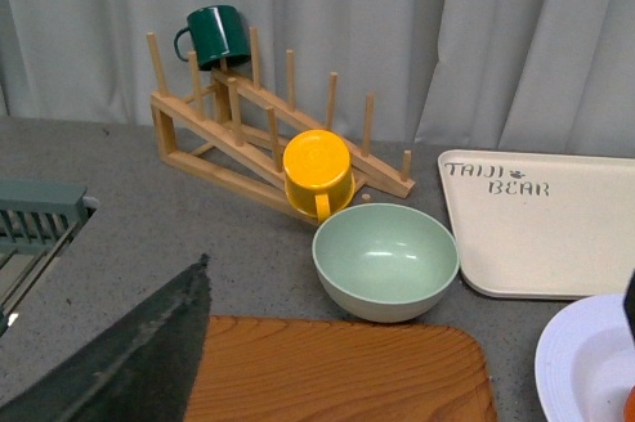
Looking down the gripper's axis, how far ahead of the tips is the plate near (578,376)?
20.7 centimeters along the approach axis.
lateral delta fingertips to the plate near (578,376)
Looks like 16.5 centimeters right.
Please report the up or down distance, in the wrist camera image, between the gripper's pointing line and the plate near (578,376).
Offset is 27.5 centimeters down.
